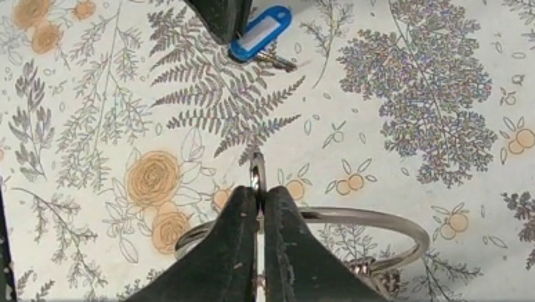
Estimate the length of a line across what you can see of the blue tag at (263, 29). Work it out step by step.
Actual span ~ 5.0 cm
Edge pixels: (233, 56), (287, 9)
Span in pixels = sqrt((287 - 233)**2 + (56 - 9)**2) = 72 px
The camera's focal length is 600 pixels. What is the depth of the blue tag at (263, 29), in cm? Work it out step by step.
Depth = focal length * actual span / span in pixels = 600 * 5.0 / 72 = 41.7 cm
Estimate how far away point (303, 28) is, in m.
0.41
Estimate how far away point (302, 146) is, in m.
0.37
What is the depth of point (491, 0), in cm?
36.8
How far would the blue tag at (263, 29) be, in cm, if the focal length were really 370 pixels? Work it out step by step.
Depth = focal length * actual span / span in pixels = 370 * 5.0 / 72 = 25.7 cm
